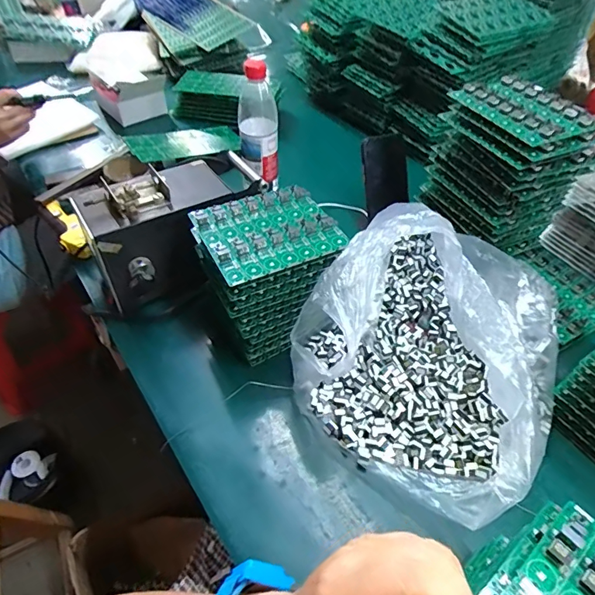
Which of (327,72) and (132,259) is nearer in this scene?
(132,259)

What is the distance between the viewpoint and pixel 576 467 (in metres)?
0.484

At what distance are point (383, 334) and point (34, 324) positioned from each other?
1.090 meters

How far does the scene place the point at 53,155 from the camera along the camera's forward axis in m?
0.830

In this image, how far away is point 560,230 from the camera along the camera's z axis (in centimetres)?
69.8

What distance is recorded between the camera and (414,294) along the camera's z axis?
0.639 m

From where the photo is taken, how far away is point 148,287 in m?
0.558

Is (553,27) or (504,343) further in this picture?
(553,27)

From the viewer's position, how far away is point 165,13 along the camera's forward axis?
3.660 feet

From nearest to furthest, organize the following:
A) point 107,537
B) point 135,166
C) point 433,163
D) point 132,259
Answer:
1. point 132,259
2. point 433,163
3. point 135,166
4. point 107,537

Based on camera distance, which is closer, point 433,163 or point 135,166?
point 433,163

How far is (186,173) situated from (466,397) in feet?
1.476

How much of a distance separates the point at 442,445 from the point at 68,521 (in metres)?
0.784

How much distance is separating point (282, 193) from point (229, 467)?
328mm

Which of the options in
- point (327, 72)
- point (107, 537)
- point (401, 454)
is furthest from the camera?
point (327, 72)

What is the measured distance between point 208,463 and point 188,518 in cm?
54.6

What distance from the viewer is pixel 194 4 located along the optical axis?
110.2 cm

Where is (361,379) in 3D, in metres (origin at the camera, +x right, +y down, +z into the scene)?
(0.076, 0.097, 0.520)

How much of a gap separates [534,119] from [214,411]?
511mm

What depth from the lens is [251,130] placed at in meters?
0.717

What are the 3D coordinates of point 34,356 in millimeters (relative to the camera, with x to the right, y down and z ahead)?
(-771, 174, 1288)

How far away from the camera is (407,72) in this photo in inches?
32.99

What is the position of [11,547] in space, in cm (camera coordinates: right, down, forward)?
(-56.3, 49.2, 86.4)
